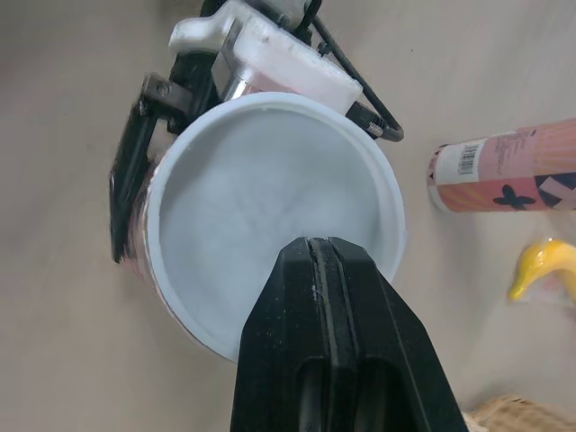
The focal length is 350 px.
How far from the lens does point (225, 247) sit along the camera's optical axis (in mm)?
97

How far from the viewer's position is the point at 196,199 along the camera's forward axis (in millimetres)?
90

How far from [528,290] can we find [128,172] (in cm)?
43.6

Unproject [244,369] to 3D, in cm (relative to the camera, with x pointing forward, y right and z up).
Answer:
(5.9, -0.8, -2.6)

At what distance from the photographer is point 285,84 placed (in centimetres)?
10.2

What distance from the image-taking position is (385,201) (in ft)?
0.338

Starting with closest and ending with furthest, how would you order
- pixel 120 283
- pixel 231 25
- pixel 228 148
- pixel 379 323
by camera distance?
pixel 379 323 < pixel 228 148 < pixel 231 25 < pixel 120 283

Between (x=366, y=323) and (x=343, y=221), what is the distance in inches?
1.90

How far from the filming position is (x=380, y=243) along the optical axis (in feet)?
0.347

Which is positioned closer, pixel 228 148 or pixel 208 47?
pixel 228 148

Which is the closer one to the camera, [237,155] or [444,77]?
[237,155]

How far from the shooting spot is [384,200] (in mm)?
103

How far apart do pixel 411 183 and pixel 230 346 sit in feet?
0.836

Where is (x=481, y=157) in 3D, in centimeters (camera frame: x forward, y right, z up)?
(27.3, 15.1, 4.6)

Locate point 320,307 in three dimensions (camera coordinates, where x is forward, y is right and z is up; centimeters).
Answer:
(6.4, 0.6, -1.7)

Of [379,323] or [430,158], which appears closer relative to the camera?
[379,323]

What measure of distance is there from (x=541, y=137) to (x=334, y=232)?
8.45 inches

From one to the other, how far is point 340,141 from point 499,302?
360 millimetres

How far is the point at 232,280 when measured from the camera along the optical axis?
0.318ft

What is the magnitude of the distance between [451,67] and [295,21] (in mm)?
221

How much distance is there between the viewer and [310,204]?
0.344ft

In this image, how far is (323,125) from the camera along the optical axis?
0.310 ft

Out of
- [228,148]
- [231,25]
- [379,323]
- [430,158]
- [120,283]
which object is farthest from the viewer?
[430,158]
